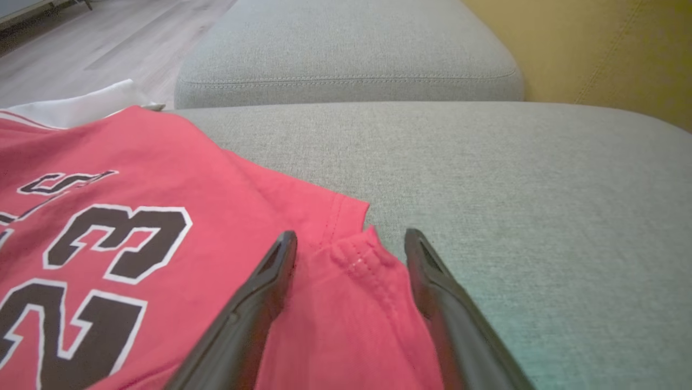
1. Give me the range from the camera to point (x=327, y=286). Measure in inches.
4.3 inches
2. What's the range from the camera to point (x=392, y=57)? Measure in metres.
0.380 metres
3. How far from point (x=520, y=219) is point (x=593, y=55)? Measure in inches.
14.0 inches
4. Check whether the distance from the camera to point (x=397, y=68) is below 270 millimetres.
no
